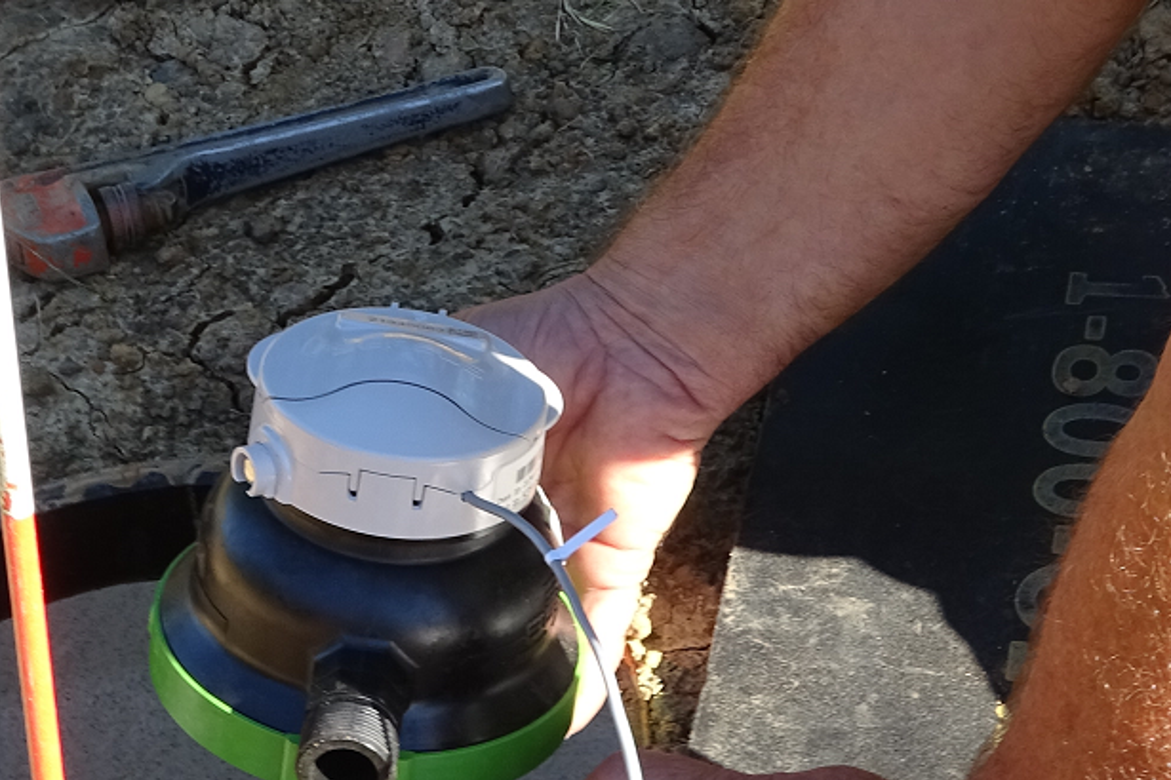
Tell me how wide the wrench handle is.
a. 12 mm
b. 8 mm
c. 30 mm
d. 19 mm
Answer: c
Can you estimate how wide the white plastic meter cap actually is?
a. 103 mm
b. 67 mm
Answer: a
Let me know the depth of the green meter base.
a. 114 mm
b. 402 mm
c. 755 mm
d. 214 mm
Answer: c
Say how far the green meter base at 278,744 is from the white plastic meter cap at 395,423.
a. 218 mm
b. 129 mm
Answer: b
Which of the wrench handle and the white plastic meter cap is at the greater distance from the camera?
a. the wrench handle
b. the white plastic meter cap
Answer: a
